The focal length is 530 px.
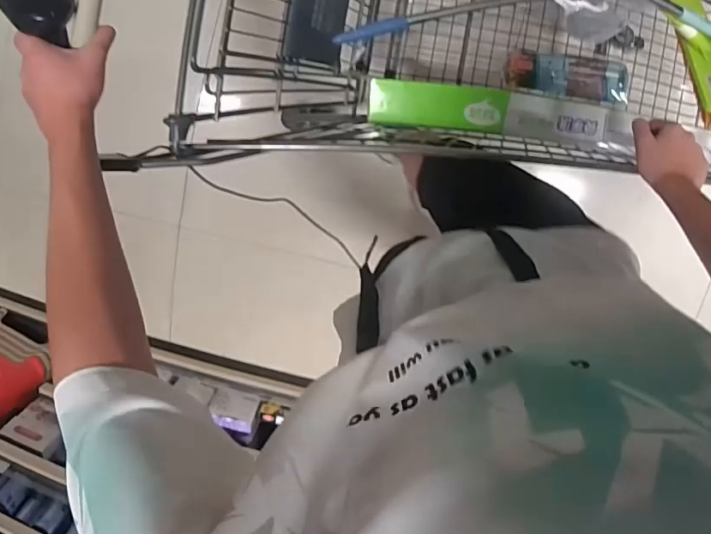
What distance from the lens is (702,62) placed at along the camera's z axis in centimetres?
65.5

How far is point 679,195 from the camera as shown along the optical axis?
490 mm

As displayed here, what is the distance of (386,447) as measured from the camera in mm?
306

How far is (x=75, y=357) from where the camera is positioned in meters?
0.319

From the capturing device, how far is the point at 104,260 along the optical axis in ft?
1.226

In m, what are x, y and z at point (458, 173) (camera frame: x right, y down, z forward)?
(0.154, -0.143, 0.782)

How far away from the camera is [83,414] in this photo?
0.295 meters

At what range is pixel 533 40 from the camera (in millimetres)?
836

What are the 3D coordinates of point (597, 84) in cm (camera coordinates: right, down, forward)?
(39.9, -31.5, 78.6)

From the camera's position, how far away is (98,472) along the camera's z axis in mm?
273

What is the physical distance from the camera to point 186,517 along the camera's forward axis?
271mm

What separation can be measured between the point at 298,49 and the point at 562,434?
568 mm

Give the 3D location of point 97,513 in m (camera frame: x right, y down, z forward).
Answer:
(-0.158, 0.142, 0.262)
